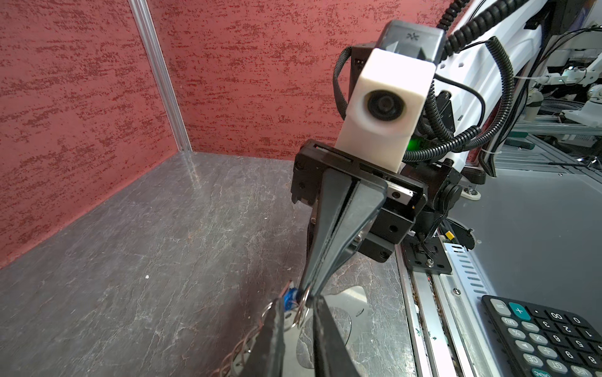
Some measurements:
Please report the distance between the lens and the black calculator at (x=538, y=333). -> Approx. 26.2 cm
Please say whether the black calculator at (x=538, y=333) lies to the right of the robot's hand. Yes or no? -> Yes
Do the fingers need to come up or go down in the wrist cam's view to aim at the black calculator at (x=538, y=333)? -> Down
